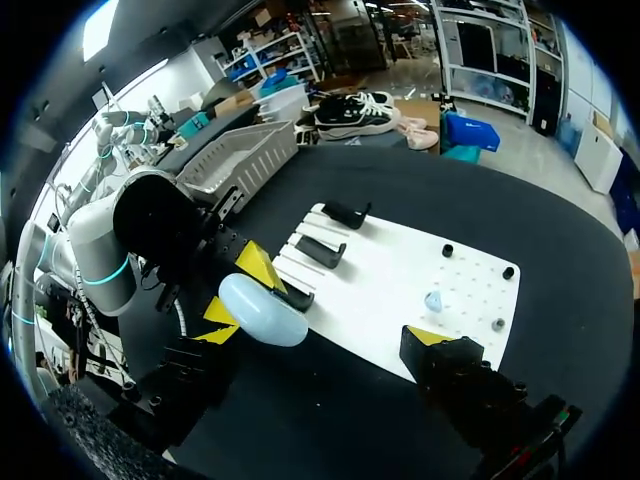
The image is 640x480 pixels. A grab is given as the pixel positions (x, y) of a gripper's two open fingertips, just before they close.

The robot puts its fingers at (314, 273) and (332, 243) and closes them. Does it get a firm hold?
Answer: Yes

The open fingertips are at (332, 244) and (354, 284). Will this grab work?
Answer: No

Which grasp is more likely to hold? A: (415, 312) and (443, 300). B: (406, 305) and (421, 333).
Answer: A

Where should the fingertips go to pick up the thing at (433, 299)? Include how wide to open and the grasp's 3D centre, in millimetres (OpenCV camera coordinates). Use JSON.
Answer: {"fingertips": [[412, 312], [446, 305]], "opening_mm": 35, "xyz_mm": [101, 56, 178]}

